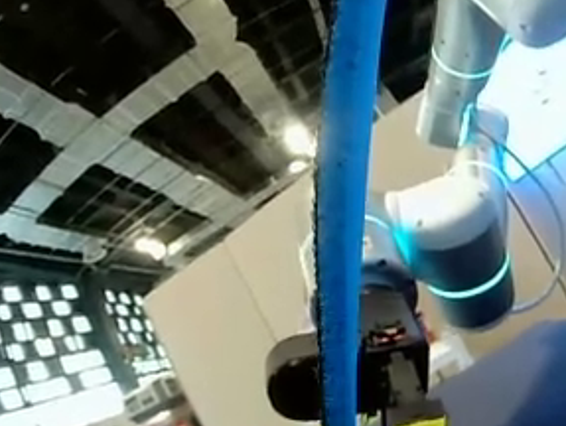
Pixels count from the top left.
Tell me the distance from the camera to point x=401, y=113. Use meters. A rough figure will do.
Approx. 2.2 metres.
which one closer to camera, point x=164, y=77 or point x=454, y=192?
Point x=454, y=192.
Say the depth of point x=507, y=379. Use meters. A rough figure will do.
Approx. 0.6 metres.
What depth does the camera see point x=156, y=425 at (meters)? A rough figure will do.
Approx. 3.7 metres.
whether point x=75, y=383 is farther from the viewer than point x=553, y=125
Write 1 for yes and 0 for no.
1
